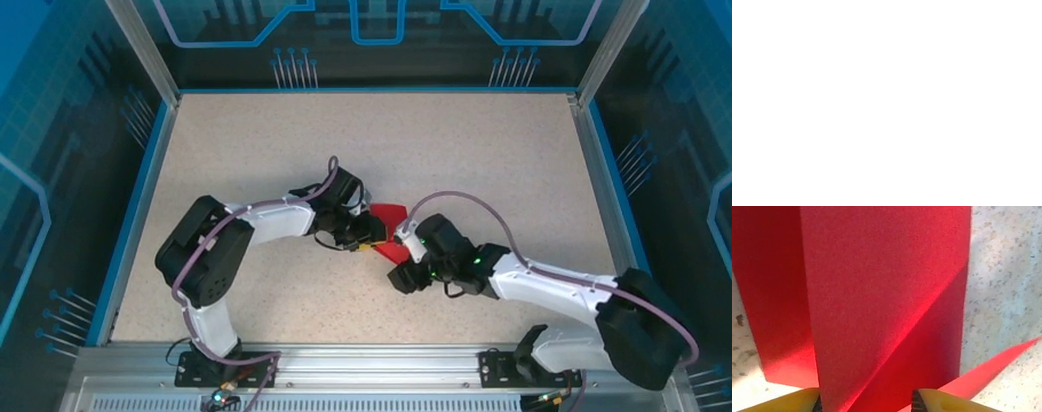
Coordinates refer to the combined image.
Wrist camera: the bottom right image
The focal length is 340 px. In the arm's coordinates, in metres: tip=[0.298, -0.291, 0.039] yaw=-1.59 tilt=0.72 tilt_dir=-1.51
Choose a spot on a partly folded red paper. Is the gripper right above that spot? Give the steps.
Partly folded red paper: pixel (883, 229)
Going straight down, the gripper lands at: (841, 379)
Offset right in the image: about 0.023 m
Offset up in the image: about 0.040 m
Image right, in the arm's axes = (cos(yaw), sin(yaw)) = (cos(-1.59), sin(-1.59)) = (-0.019, -1.000)
Image up, in the arm's axes = (-sin(yaw), cos(yaw)) = (1.000, -0.019)
Move = offset right * image right + offset up * image up = 0.023 * (-0.019, -1.000) + 0.040 * (1.000, -0.019) = (0.040, -0.024) m
Goal = tip + move = (0.298, -0.291) + (0.040, -0.024) = (0.338, -0.315) m
Length of the move = sqrt(0.040^2 + (-0.024)^2) = 0.047 m
Lined up (within 0.02 m)? 0.047 >= 0.02, so no
